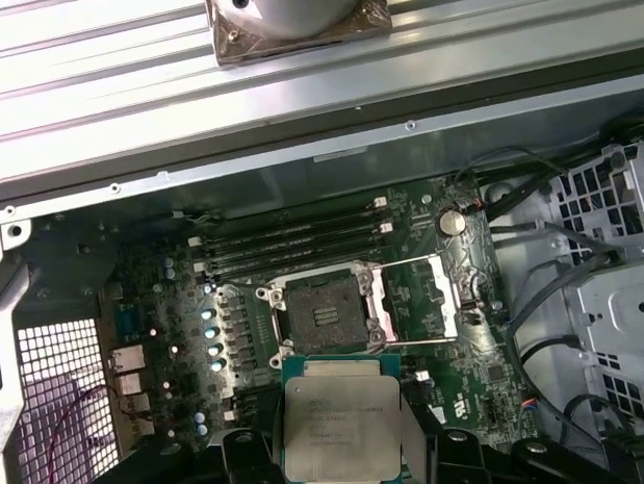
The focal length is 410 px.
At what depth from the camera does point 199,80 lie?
368 mm

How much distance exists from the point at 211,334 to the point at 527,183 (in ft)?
0.933

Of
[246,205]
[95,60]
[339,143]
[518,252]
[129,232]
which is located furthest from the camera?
[95,60]

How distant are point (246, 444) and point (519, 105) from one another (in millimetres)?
179

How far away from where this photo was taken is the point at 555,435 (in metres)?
0.329

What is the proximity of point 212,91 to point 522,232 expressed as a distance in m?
0.295

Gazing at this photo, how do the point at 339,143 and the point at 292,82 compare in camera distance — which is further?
the point at 292,82

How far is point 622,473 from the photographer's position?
10.25 inches

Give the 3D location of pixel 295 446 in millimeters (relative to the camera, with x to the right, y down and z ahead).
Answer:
(-10, 75, 149)

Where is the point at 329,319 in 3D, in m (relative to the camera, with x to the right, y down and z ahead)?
(0.006, 0.061, 0.325)

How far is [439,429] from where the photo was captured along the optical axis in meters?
0.118

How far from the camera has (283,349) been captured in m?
0.320

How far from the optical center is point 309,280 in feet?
1.078

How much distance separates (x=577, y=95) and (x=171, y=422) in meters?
0.337

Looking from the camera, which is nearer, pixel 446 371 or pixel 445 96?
pixel 445 96

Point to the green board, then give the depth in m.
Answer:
[485, 363], 0.324 m

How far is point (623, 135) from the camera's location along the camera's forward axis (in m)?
0.274

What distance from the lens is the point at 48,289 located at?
0.733 feet
